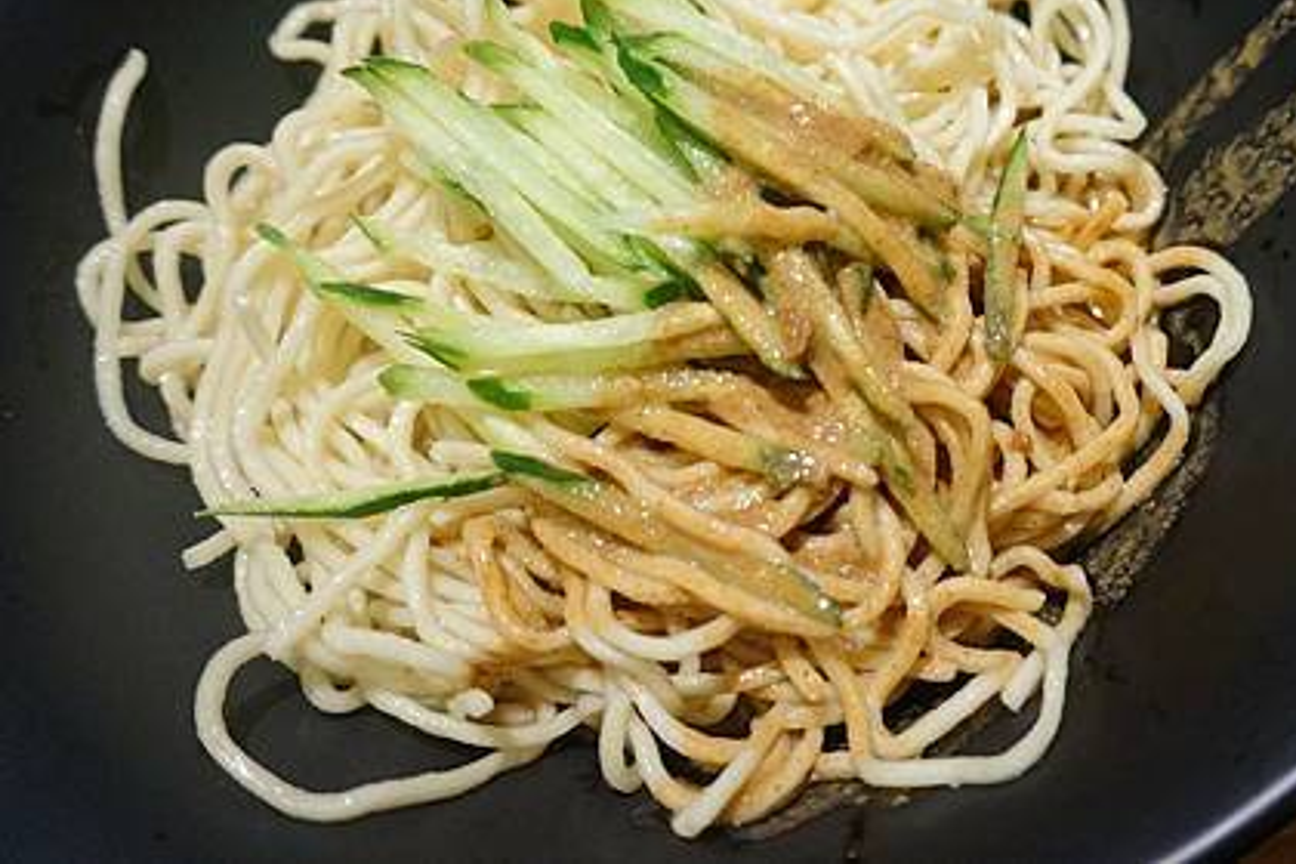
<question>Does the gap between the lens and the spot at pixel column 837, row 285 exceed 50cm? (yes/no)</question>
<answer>no</answer>
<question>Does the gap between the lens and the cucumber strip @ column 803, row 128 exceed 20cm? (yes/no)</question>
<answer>yes</answer>
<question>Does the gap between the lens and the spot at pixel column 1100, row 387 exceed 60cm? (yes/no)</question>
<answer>no</answer>
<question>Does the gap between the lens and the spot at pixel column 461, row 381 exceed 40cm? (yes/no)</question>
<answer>no</answer>
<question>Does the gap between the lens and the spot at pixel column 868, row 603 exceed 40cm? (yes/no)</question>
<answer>no</answer>
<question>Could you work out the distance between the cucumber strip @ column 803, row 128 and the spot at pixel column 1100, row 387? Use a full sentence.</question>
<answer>The spot at pixel column 1100, row 387 lies at a distance from the cucumber strip @ column 803, row 128 of about 5.5cm.</answer>
